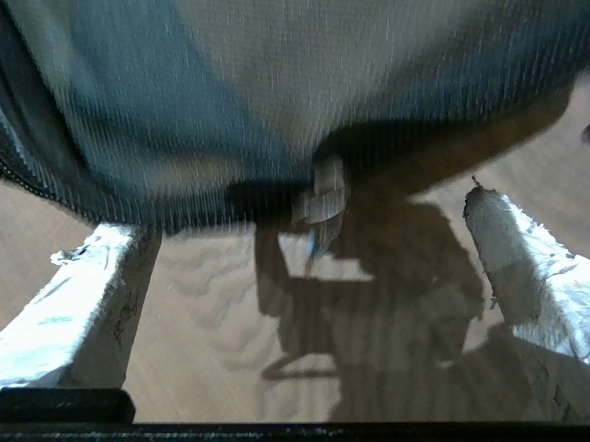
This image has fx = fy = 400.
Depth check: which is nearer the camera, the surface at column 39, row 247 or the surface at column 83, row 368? surface at column 83, row 368
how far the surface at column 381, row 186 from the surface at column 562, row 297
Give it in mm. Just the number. 167
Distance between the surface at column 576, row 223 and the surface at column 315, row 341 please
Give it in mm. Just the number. 170
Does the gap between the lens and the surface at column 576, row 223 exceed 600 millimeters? No.
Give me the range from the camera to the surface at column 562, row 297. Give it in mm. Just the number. 77
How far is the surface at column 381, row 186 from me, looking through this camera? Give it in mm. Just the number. 240
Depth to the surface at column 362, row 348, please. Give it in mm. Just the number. 253
